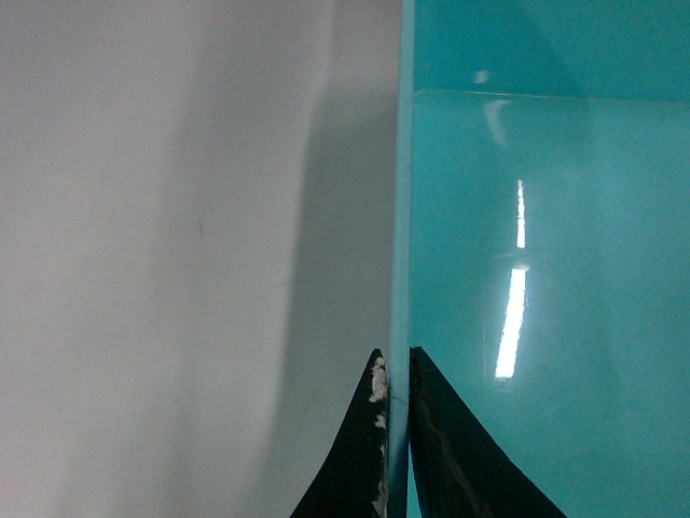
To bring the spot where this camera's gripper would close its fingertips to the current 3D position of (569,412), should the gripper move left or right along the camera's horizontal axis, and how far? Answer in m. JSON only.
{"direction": "right", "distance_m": 0.079}

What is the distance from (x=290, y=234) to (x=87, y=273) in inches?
3.69

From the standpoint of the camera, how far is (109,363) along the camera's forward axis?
0.18 m

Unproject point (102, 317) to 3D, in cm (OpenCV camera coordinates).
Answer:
(-11.0, 2.2, 19.2)

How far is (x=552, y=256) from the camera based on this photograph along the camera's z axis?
0.20 meters

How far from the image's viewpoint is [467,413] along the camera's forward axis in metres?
0.08

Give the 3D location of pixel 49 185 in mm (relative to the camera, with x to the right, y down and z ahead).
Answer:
(-151, -41, 215)

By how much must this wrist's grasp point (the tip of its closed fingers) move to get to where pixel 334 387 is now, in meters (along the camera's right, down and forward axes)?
(-0.016, 0.027, 0.082)

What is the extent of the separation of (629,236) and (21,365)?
27.5cm

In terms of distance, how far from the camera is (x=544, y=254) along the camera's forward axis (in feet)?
0.65

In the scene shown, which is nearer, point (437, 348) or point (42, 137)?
point (437, 348)

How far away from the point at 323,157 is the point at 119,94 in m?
0.12

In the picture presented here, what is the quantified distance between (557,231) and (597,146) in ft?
0.17

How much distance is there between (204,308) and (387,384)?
0.433ft

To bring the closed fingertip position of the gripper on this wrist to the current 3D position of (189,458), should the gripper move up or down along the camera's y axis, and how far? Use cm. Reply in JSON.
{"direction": "down", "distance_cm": 5.3}

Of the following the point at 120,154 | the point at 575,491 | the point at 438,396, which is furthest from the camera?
the point at 120,154

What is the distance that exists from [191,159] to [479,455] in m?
0.20

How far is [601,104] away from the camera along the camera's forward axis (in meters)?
0.22

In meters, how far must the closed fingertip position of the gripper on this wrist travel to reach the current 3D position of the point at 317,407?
0.09

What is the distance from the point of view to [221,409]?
17.9cm

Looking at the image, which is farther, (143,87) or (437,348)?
(143,87)

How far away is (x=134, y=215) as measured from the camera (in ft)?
0.69

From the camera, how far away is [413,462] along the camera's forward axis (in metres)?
0.09

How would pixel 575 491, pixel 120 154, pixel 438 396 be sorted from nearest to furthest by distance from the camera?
pixel 438 396 < pixel 575 491 < pixel 120 154

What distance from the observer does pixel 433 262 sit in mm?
193

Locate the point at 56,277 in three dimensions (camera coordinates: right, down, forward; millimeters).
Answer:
(-135, 4, 199)

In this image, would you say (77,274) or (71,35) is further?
(71,35)
